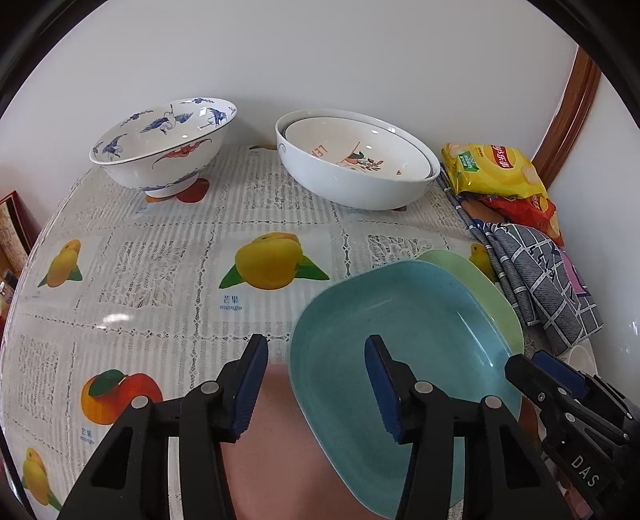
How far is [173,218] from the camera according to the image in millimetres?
220

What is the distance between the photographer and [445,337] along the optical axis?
5.91 inches

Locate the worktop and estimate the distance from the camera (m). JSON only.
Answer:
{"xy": [168, 256], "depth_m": 0.193}

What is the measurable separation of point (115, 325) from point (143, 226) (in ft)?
0.365

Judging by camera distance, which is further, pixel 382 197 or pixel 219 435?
pixel 382 197

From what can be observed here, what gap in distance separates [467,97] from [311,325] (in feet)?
1.549

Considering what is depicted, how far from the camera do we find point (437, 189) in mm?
340

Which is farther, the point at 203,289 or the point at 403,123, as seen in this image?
the point at 403,123

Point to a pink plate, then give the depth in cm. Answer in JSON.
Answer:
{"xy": [276, 448], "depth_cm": 12.4}

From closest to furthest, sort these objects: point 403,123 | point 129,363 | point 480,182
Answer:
point 129,363 < point 480,182 < point 403,123

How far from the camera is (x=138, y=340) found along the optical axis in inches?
5.81

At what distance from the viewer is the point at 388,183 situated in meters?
0.199

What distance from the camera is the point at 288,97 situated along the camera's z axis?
0.288 meters

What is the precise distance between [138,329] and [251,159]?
25.7 centimetres

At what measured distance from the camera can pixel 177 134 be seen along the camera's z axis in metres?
0.260

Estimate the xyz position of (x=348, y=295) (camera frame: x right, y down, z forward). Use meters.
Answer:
(0.019, 0.010, 0.140)

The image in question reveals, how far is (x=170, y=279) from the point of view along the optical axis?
7.13 inches

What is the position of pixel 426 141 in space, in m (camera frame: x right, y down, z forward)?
(0.203, -0.251, 0.368)

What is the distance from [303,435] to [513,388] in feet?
0.475
